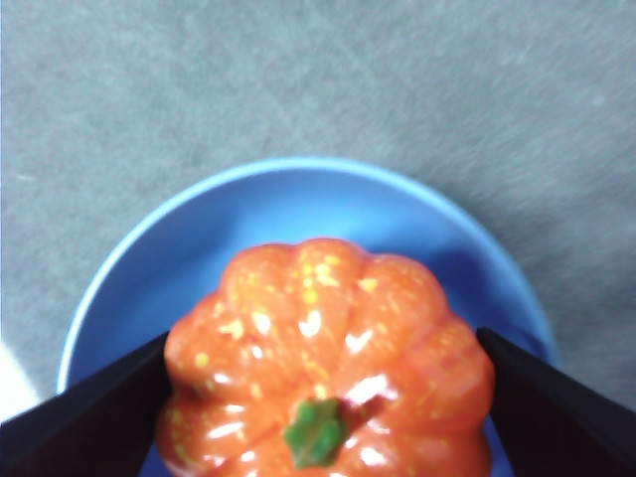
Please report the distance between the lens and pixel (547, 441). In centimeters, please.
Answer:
That's 8.8cm.
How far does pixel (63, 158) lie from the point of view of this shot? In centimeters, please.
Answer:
20.7cm or so.
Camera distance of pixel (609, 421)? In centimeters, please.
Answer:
Somewhere near 7.7cm.
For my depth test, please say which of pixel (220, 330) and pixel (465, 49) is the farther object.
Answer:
The farther one is pixel (465, 49).
